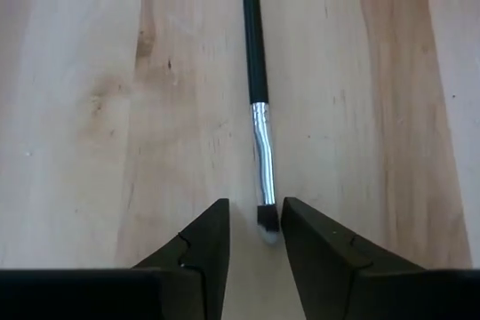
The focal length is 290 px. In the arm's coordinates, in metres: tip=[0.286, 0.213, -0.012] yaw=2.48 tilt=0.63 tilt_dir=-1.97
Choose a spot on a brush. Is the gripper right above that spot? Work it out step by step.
Brush: at (256, 80)
Where the gripper would land: (261, 213)
Gap right in the image ≈ 0.000 m
Gap up in the image ≈ 0.054 m
Image right, in the arm's axes = (cos(yaw), sin(yaw)) = (cos(2.48), sin(2.48)) = (-0.789, 0.614)
Image up, in the arm's axes = (-sin(yaw), cos(yaw)) = (-0.614, -0.789)
Move = gap right × image right + gap up × image up = 0.000 × (-0.789, 0.614) + 0.054 × (-0.614, -0.789) = (-0.033, -0.043) m
New position = tip + move = (0.286, 0.213) + (-0.033, -0.043) = (0.253, 0.170) m
Distance to move = √((-0.033)² + (-0.043)²) = 0.054 m
Lined up (within 0.02 m)? 0.054 ≥ 0.02, so no
